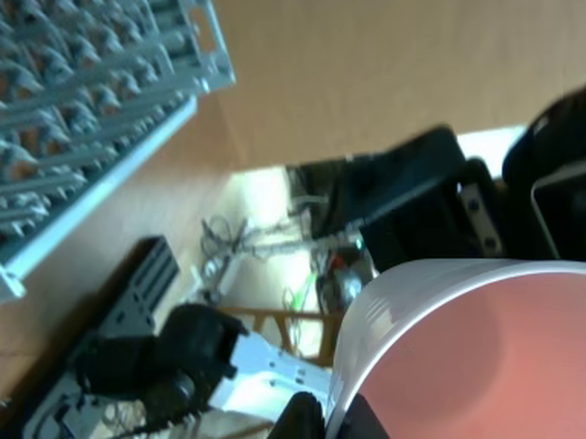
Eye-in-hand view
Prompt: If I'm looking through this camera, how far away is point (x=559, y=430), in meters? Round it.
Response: I'd say 0.11 m.

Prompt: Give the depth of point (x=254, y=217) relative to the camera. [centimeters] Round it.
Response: 324 cm, roughly.

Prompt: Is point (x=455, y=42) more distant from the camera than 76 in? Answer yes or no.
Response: no

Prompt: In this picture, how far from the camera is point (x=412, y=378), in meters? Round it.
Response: 0.13 m or so.

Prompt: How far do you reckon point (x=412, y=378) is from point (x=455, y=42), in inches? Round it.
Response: Looks like 30 in.

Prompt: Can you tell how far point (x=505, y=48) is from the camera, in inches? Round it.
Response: The depth is 30 in.

